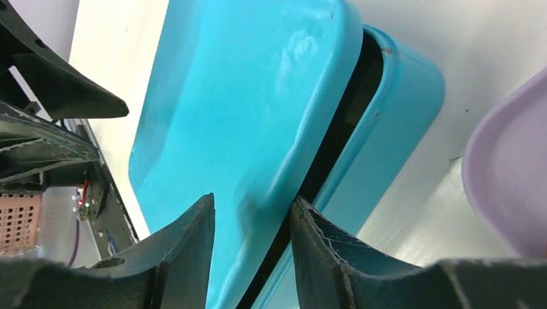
- Compared to the spot at pixel column 342, row 276, how much farther from the lens is the spot at pixel column 192, row 301?
- Depth difference is 26 mm.
- Need to know if the spot at pixel column 524, row 237 is further from the camera than the spot at pixel column 68, row 162. (yes/no)
- No
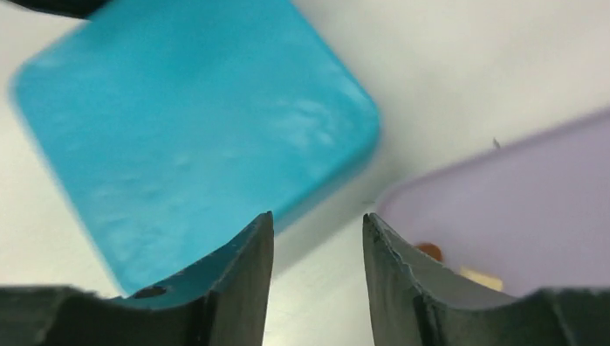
- Need to know if the spot at pixel column 254, row 255 is further from the camera than the spot at pixel column 442, row 38. (yes/no)
- No
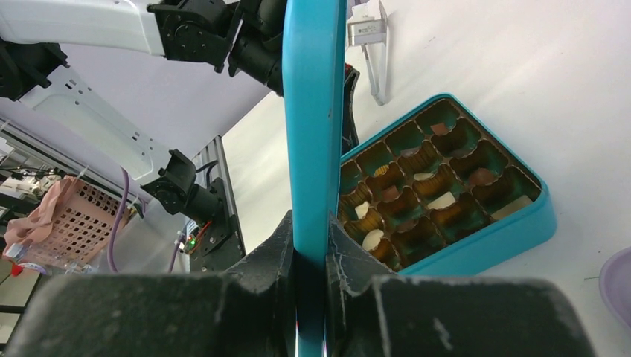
- Need to know if the spot at pixel column 104, row 157 is further from the camera than the spot at pixel column 535, row 108. (yes/no)
- Yes
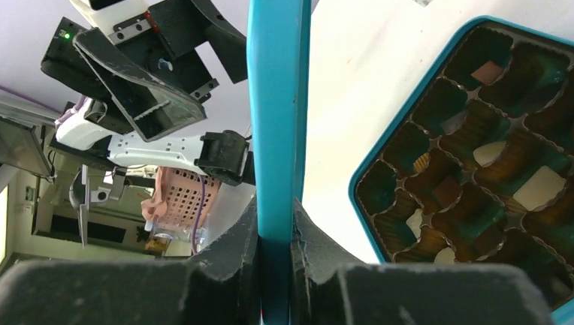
- Need to know if the spot at pixel column 50, row 120 is further from the camera than the spot at pixel column 370, row 89. (yes/no)
- Yes
